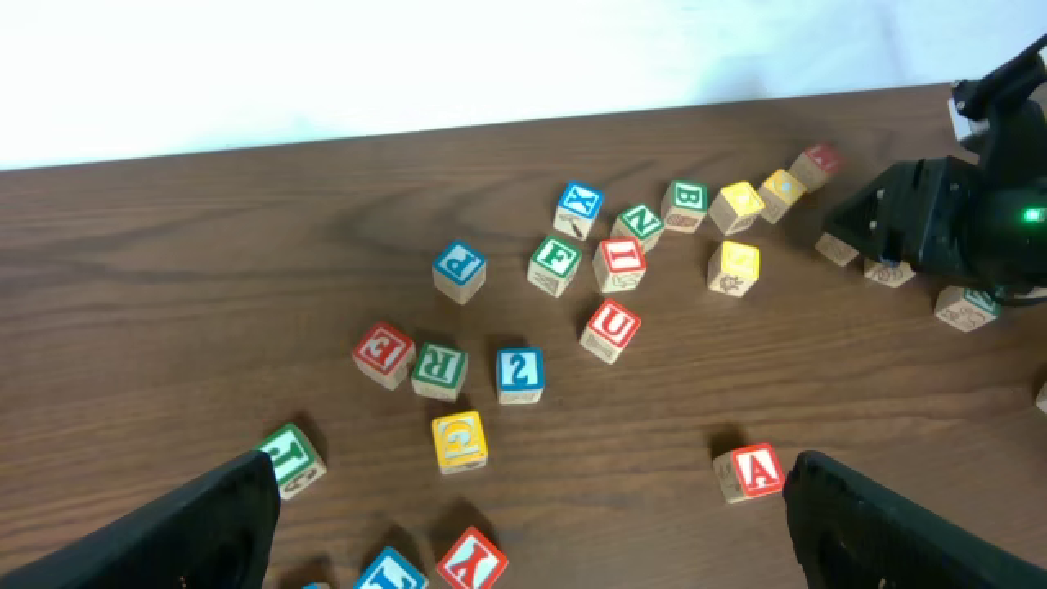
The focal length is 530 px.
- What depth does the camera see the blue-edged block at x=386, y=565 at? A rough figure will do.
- It's roughly 29 cm from the lens.
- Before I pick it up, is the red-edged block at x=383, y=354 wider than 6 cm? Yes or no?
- no
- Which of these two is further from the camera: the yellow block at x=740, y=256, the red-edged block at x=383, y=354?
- The yellow block.
